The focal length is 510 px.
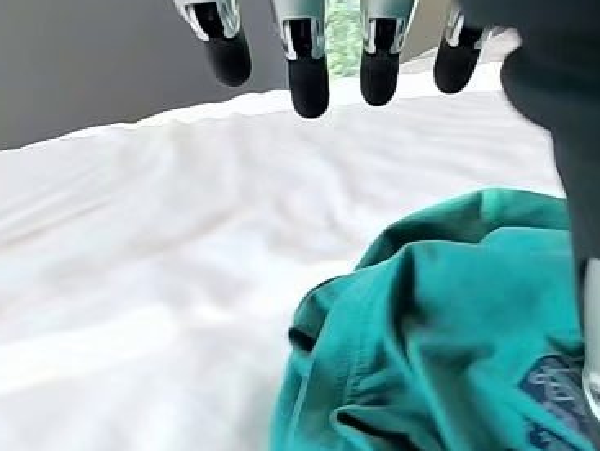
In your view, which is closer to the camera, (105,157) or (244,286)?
(244,286)

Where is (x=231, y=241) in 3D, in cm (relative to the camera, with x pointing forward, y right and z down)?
(38.9, -4.9, 1.1)

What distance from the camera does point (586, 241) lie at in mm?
62

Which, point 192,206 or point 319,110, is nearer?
point 319,110

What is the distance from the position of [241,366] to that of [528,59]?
0.252 metres

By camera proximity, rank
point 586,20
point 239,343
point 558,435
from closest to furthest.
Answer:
point 586,20 → point 558,435 → point 239,343

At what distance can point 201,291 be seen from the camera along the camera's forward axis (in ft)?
1.124

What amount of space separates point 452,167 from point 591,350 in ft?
1.265

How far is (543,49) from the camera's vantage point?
0.052 meters

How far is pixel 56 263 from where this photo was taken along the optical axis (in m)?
0.398

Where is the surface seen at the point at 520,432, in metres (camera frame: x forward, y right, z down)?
(0.118, 0.052, 0.049)

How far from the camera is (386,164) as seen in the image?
464 mm

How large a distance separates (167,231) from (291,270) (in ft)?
0.389

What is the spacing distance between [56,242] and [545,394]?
1.275ft

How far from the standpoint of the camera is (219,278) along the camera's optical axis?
35.0 centimetres

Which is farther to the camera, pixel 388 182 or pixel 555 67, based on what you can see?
pixel 388 182

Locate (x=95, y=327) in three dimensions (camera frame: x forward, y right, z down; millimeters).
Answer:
(330, -117, 59)

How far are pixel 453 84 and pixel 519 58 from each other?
4.89 inches

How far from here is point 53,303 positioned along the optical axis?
1.177 feet

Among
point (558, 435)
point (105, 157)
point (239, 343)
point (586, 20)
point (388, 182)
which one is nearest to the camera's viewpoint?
point (586, 20)

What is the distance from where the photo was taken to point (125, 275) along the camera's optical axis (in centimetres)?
37.1

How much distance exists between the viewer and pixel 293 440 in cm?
15.2

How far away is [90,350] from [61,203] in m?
0.213
